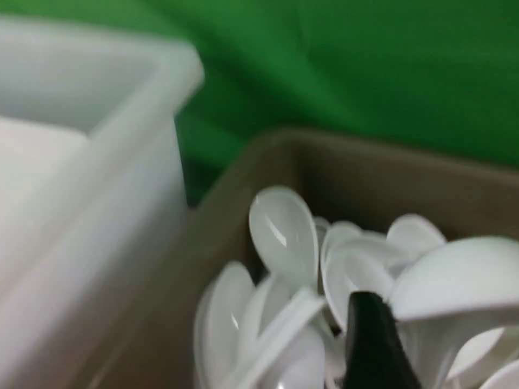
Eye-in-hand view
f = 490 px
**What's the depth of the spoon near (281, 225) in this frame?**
24.8 centimeters.

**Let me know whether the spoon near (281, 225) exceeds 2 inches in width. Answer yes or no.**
No.

